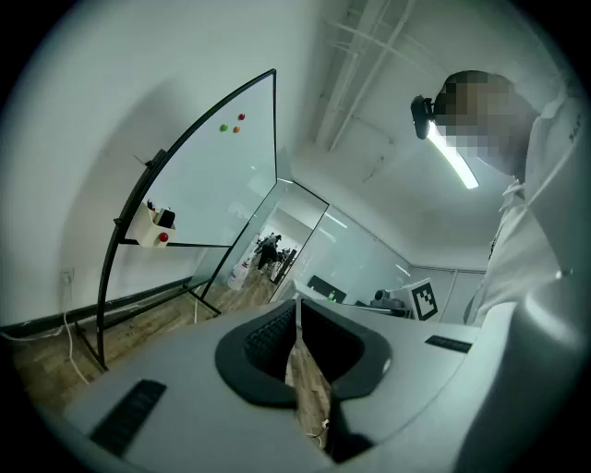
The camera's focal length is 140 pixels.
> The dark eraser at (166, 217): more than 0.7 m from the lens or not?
no
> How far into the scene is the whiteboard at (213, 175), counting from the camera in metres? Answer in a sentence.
Looking through the camera, the whiteboard at (213, 175) is about 0.57 m away.
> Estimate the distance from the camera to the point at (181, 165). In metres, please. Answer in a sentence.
The distance from the camera to the point at (181, 165) is 0.38 m.
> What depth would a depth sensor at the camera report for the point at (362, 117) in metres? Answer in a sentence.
In camera coordinates, the point at (362, 117) has a depth of 1.72 m.
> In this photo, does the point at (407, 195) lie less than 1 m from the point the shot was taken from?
no
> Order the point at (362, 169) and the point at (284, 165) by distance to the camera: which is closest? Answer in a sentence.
In the depth comparison of the point at (362, 169) and the point at (284, 165), the closer one is the point at (284, 165).
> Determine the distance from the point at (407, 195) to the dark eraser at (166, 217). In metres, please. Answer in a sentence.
As the crow flies, the point at (407, 195) to the dark eraser at (166, 217) is 3.46 m.
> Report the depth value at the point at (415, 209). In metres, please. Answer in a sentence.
In this image, the depth of the point at (415, 209) is roughly 2.48 m.
